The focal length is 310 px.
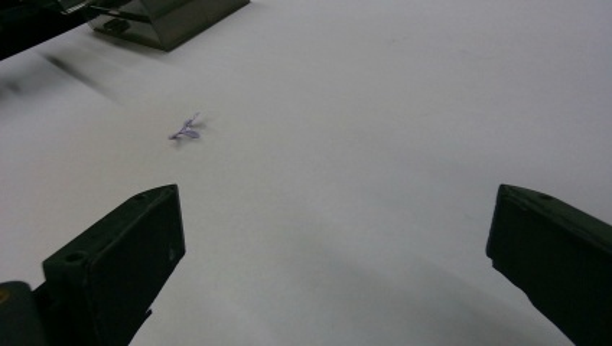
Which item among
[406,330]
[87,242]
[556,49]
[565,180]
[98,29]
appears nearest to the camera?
[87,242]

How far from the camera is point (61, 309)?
0.180 ft

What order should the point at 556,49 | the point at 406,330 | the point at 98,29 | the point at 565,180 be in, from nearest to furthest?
the point at 406,330 < the point at 565,180 < the point at 556,49 < the point at 98,29

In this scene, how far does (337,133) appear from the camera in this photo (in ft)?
0.637

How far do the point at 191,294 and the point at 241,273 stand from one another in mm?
24

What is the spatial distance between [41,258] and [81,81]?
0.251 m

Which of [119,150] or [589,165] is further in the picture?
[119,150]

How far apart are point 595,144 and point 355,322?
5.56 inches

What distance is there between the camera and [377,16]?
11.66 inches

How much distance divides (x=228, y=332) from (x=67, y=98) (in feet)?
1.069

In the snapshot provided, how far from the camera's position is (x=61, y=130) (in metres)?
0.278

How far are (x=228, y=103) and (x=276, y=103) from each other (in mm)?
42

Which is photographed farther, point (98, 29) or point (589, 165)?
point (98, 29)

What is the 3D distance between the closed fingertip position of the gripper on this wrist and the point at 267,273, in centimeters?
5.4

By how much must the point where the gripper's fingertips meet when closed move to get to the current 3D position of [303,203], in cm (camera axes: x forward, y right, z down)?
(5.0, -1.0, 1.0)

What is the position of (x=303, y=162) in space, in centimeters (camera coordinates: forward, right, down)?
(18.3, -0.1, -0.6)

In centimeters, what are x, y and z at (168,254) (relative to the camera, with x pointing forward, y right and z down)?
(8.3, -3.6, 2.2)

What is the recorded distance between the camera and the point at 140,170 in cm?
21.2

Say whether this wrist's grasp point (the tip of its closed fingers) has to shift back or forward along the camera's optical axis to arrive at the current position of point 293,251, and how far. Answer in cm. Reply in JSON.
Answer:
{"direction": "forward", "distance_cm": 3.2}

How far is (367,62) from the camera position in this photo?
0.799 feet

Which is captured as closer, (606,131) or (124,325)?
(124,325)

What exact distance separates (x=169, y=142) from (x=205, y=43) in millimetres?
165

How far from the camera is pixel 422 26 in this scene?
10.40 inches

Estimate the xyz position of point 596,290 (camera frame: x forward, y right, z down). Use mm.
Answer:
(60, 56, 23)

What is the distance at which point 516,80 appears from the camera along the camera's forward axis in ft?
0.632

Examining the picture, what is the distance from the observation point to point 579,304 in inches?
2.48

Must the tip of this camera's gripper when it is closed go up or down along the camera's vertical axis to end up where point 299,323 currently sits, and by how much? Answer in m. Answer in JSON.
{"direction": "down", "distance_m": 0.052}
